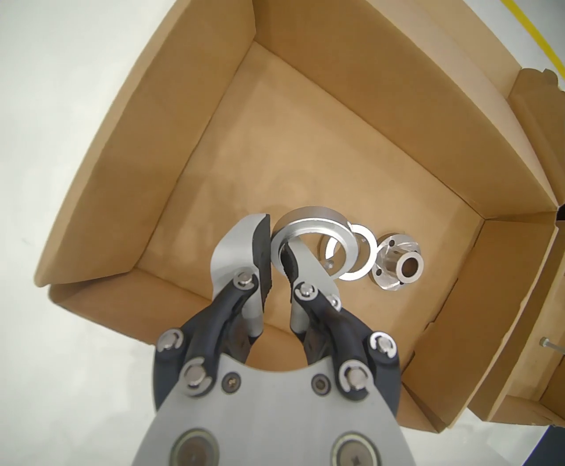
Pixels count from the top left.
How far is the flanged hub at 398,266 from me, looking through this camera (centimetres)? 18 centimetres.
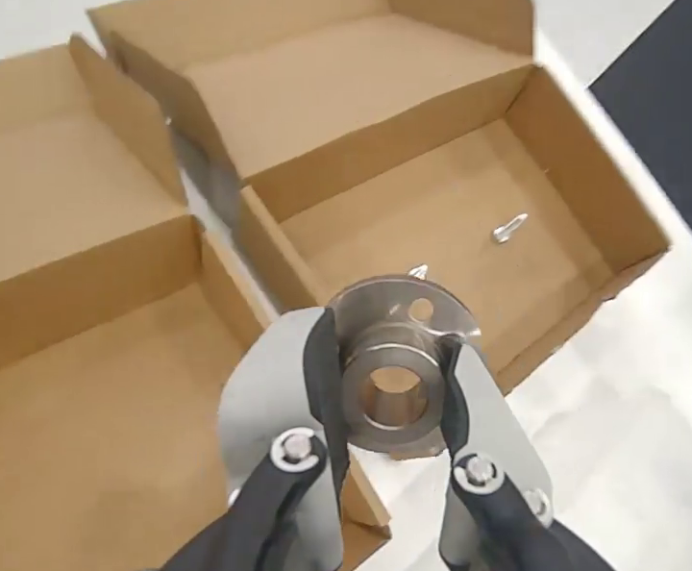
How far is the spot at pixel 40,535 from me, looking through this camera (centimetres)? 26 centimetres.
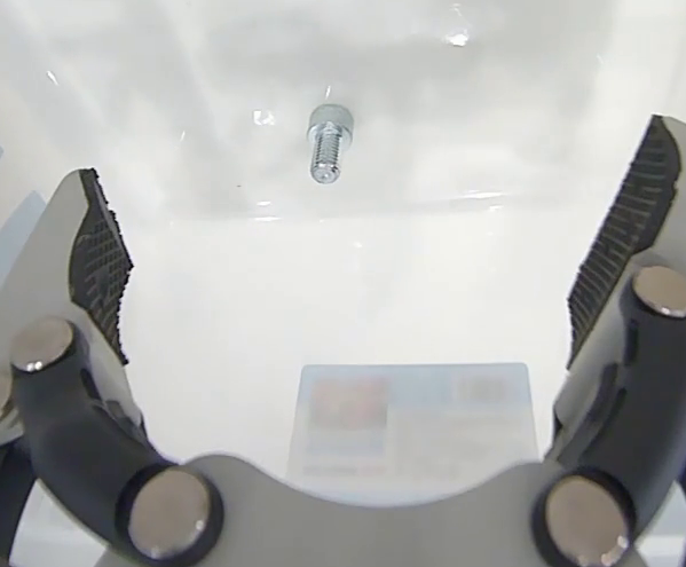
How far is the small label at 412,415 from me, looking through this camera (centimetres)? 15 centimetres.
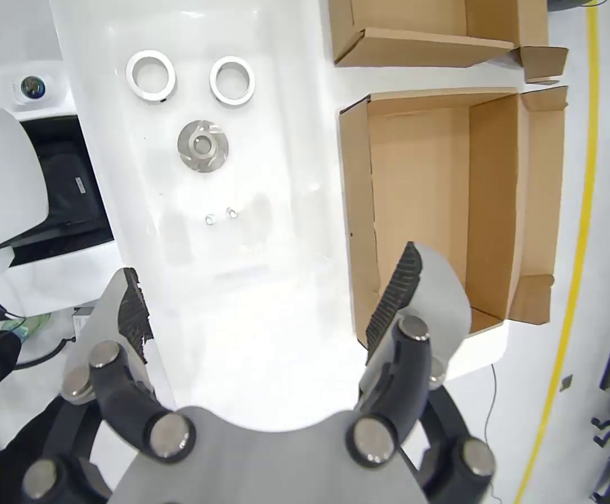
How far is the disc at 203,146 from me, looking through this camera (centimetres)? 28 centimetres.
